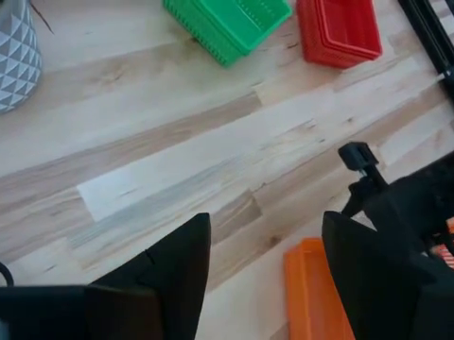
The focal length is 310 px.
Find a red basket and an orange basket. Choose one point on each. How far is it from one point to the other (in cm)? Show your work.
Red basket: at (337, 22), depth ~ 54.9 cm
Orange basket: at (318, 320), depth ~ 40.8 cm
Difference across the image ~ 47.6 cm
Depth difference = 54.9 - 40.8 = 14.1 cm
Straight-line distance = sqrt(difference across the image**2 + depth difference**2) = sqrt(47.6**2 + 14.1**2) = 49.6 cm
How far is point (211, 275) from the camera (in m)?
0.365
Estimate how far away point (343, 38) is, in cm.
54.4
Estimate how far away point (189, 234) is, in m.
0.086
